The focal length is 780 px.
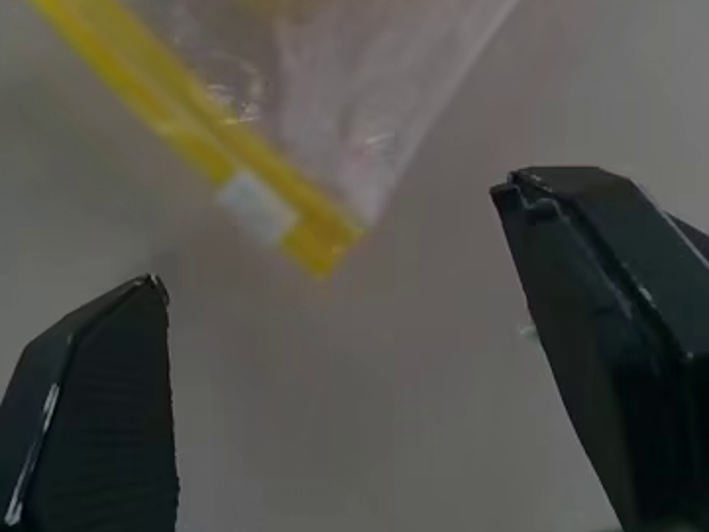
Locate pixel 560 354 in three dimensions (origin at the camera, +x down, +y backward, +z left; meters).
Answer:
(0.008, -0.078, -0.020)

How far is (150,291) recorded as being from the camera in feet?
0.318

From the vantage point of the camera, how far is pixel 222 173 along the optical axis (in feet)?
0.331

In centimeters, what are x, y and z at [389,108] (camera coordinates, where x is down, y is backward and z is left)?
(-2.5, -12.2, -0.5)

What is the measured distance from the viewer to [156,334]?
9.6 cm

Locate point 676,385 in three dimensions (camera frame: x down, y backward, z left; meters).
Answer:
(0.009, -0.064, -0.025)

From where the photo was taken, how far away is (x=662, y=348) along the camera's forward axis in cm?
6.4

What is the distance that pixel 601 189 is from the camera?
0.080m

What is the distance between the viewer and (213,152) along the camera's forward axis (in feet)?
0.330

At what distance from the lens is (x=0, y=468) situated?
0.215 ft

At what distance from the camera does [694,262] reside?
0.070 m

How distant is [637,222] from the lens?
7.5 centimetres

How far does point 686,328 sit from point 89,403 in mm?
54
